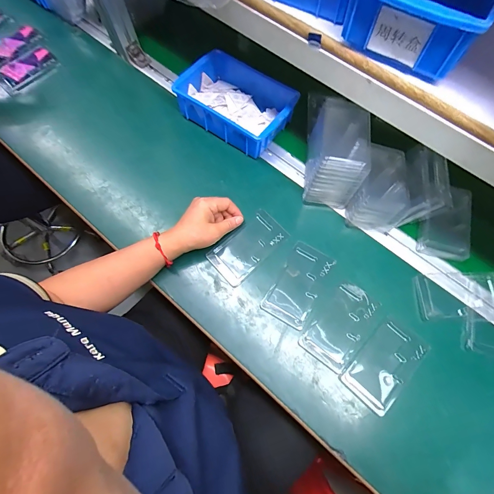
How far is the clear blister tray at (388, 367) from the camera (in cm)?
44.1
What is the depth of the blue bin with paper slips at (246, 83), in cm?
57.1
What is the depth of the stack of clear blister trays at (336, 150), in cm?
50.1
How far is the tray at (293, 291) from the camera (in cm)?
48.1
